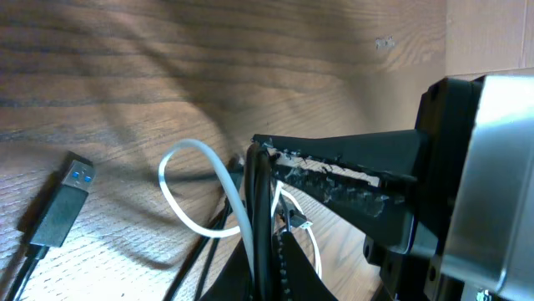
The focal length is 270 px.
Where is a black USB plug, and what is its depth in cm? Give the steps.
Position in the image: (58, 216)
Edges: (35, 223), (63, 241)
Size in the image = √((63 − 35)² + (241 − 223)²) = 33 px
Real size ≈ 1.4 cm
Distance from the camera = focal length × real size ÷ size in the image = 270 × 1.4 ÷ 33 = 11.5 cm
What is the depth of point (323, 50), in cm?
29.8
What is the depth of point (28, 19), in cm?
11.8
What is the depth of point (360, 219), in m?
0.111
